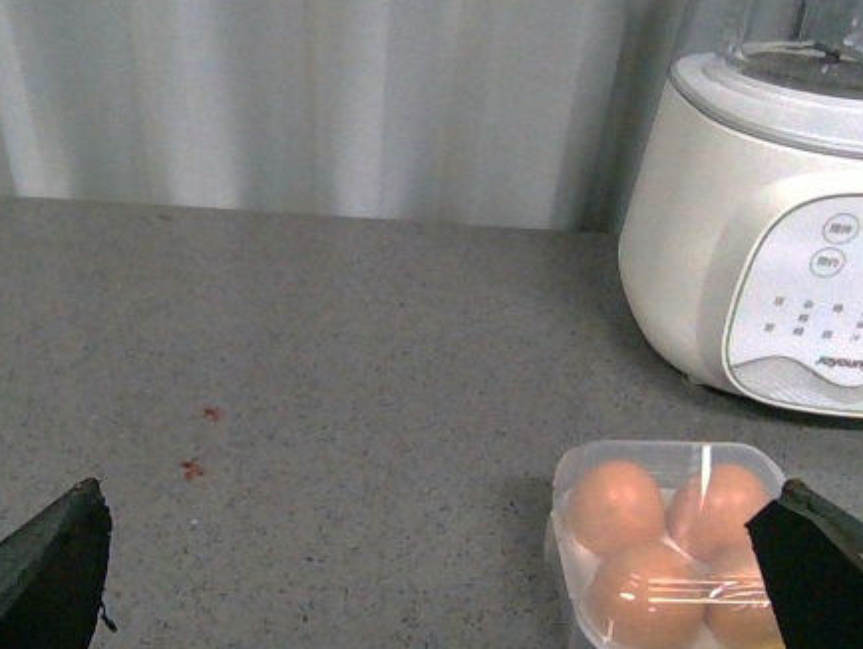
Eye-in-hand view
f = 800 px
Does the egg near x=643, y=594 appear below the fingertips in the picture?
Yes

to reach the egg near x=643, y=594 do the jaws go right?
Yes

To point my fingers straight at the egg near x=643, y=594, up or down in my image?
Down

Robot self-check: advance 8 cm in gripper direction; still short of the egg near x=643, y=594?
Yes

